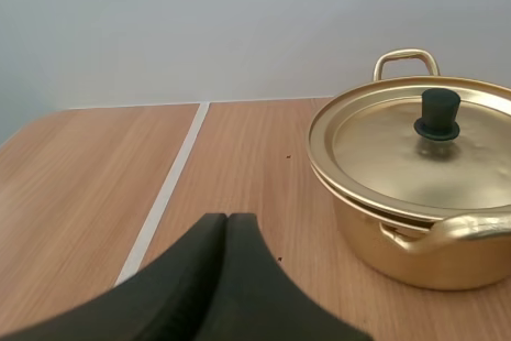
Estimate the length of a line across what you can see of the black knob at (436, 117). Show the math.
Physical size: about 3.2 cm
Opposite edges: (436, 140), (438, 88)
Size in the image = sqrt((438 - 436)^2 + (140 - 88)^2) = 52 px
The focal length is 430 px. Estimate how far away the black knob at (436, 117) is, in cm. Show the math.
Depth = focal length * physical size / size in the image = 430 * 3.2 / 52 = 26.5 cm
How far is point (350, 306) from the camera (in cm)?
25.6
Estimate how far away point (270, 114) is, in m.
0.473
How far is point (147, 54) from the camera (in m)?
0.488
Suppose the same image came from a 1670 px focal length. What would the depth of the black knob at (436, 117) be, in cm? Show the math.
Depth = focal length * physical size / size in the image = 1670 * 3.2 / 52 = 102.8 cm
